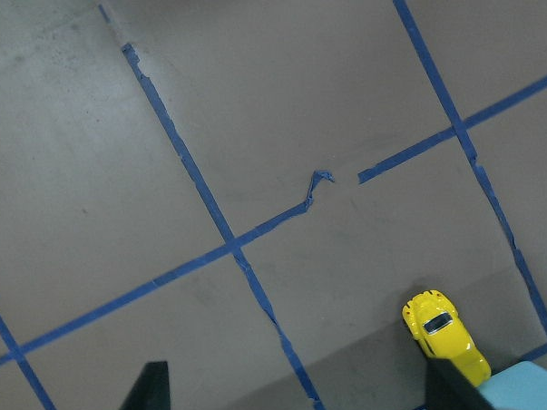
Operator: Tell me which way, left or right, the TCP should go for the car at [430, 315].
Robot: right
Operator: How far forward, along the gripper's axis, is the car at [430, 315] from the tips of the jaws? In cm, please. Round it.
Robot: 22cm
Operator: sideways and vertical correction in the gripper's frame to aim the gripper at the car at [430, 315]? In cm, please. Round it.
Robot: right: 14cm, down: 5cm
